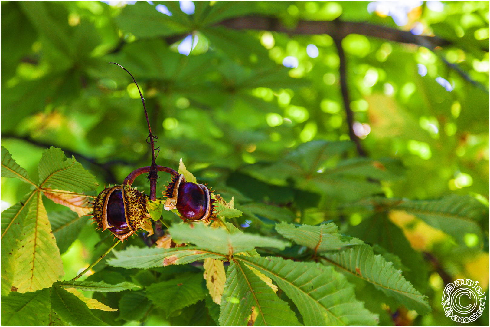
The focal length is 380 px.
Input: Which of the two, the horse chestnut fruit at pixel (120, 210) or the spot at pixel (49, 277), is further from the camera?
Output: spot at pixel (49, 277)
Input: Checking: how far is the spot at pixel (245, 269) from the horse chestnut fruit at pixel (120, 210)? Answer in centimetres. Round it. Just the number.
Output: 14
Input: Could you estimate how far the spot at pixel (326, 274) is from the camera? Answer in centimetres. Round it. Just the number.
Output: 39
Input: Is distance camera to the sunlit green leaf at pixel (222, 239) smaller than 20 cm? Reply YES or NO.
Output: NO
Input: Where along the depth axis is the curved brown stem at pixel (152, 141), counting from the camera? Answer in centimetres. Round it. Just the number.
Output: 36
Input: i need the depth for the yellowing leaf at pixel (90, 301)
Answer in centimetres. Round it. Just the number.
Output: 41
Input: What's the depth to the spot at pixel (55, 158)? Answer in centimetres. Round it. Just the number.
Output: 37
